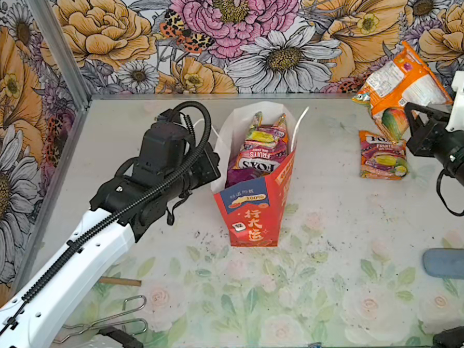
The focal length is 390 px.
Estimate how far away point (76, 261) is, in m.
0.466
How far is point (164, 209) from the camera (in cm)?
57.7
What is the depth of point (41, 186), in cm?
104.2
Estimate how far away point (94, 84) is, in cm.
124.5
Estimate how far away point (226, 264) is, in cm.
90.2
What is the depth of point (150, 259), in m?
0.905
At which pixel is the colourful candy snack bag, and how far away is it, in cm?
(264, 146), 85.7 cm
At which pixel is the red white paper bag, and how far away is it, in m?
(253, 212), 0.815 m
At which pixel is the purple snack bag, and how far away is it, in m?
(233, 175), 0.896 m
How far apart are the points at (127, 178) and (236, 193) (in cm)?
22.5
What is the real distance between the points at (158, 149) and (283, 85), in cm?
75.3
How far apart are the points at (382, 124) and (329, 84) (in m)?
0.564
